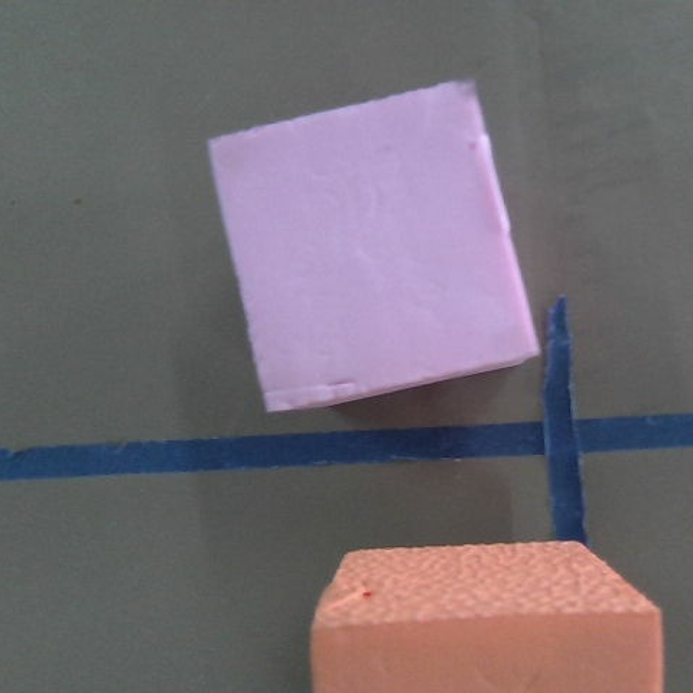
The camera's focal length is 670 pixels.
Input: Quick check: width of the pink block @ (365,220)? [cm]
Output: 6.2
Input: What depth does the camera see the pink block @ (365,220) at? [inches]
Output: 5.9
